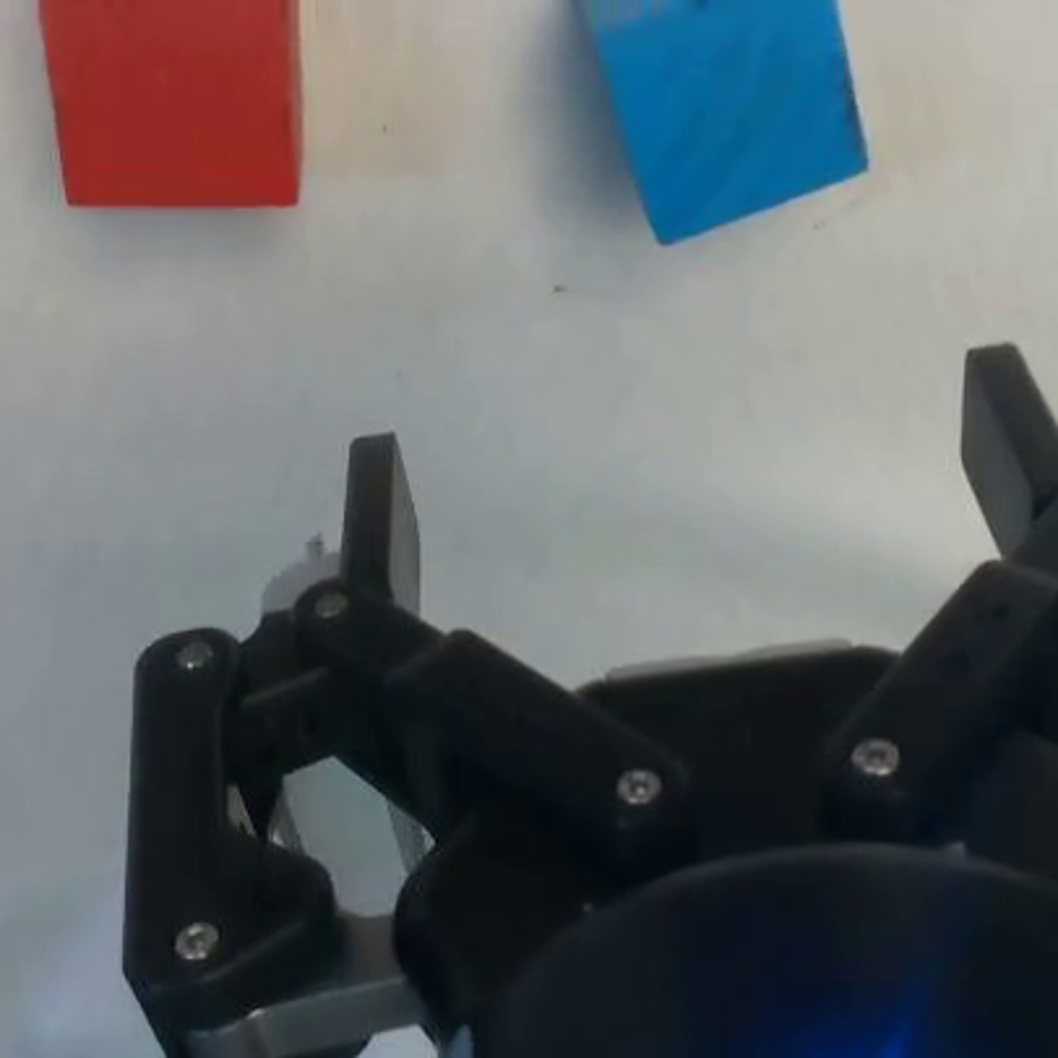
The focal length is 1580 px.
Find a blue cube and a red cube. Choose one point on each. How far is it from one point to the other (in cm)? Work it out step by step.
Blue cube: at (736, 110), depth ≈ 33.5 cm
Red cube: at (175, 92), depth ≈ 32.6 cm
Difference in the image plane ≈ 11.6 cm
Depth difference = 33.5 - 32.6 = 0.9 cm
Straight-line distance = √(difference in the image plane² + depth difference²) = √(11.6² + 0.9²) = 11.6 cm
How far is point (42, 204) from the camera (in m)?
0.39
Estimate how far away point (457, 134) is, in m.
0.39
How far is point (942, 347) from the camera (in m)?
0.43
